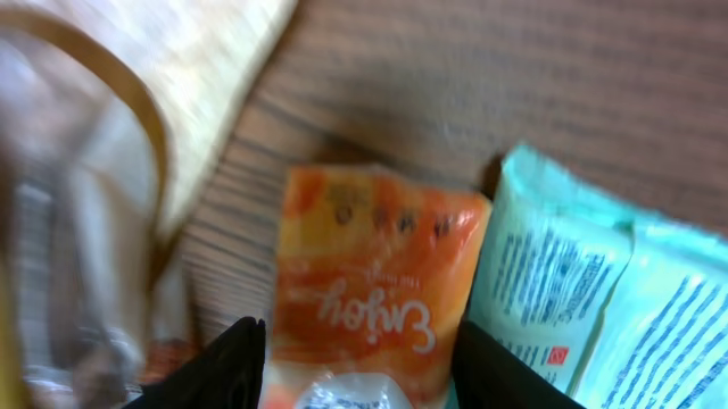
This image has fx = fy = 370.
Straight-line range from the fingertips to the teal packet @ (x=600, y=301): 6.0cm.
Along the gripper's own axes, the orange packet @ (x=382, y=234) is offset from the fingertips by 0.5cm to the right, 2.9cm up and 0.2cm forward.
